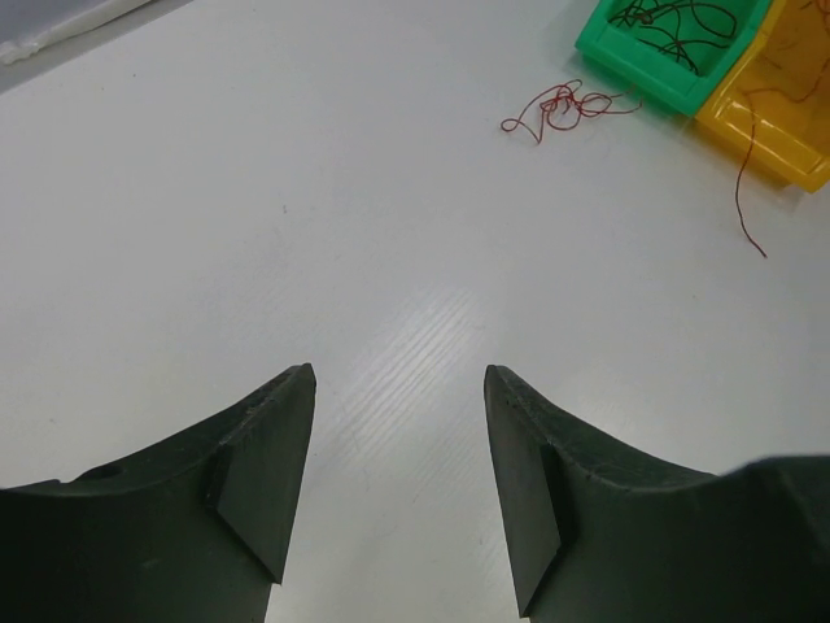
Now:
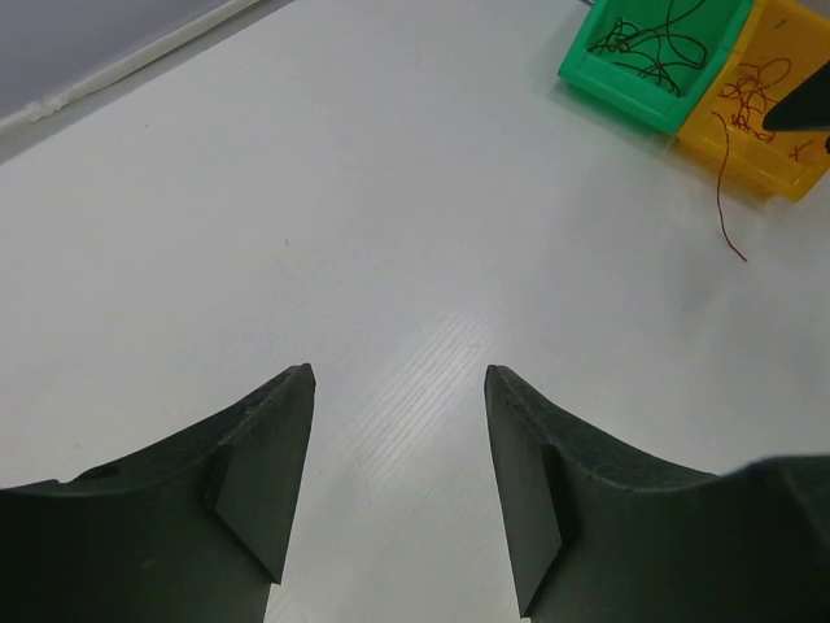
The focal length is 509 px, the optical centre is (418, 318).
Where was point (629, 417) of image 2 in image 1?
[637, 407]
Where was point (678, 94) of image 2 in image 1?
[698, 73]
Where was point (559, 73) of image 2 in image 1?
[576, 44]
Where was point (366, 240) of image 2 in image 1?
[369, 212]
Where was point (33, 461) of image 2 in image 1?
[4, 435]
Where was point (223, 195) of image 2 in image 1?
[217, 156]
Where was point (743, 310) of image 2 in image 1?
[754, 302]
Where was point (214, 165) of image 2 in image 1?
[208, 123]
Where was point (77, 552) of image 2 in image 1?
on the gripper
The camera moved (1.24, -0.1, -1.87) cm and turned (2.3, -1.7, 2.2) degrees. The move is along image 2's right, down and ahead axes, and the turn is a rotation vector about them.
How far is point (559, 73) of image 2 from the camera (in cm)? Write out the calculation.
Match in image 1: (576, 44)
Lens distortion: small
With the camera's turn undone = (576, 44) rotated by (-2.3, 1.7, -2.2) degrees = (579, 61)
Parallax in x = 579 − 559 = 20 px
Pixels from centre = 579 − 418 = 161 px
Depth = (focal length × move right − pixels from centre × move ahead) / parallax = (509 × 1.24 − 161 × (-1.87)) / 20 = (631.16 − (-301.07)) / 20 = 932.23 / 20 = 46.6 cm
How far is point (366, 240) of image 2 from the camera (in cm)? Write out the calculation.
Match in image 1: (369, 212)
Lens distortion: small
With the camera's turn undone = (369, 212) rotated by (-2.3, 1.7, -2.2) degrees = (381, 235)
Parallax in x = 381 − 366 = 15 px
Pixels from centre = 381 − 418 = -37 px
Depth = (focal length × move right − pixels from centre × move ahead) / parallax = (509 × 1.24 − (-37) × (-1.87)) / 15 = (631.16 − 69.19) / 15 = 561.97 / 15 = 37.5 cm
